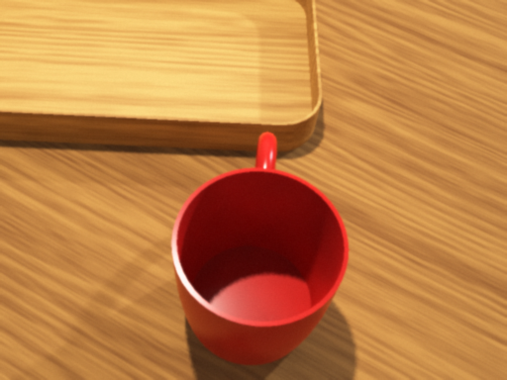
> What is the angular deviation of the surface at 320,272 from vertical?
Approximately 5°.
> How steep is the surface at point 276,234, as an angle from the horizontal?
Approximately 84°.
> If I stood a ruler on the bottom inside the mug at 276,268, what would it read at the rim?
Approximately 7.1 cm.
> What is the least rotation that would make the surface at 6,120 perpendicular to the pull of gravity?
Approximately 90°.
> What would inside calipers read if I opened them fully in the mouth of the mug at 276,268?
Approximately 7.6 cm.
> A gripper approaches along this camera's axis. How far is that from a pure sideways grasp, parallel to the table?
Approximately 57°.
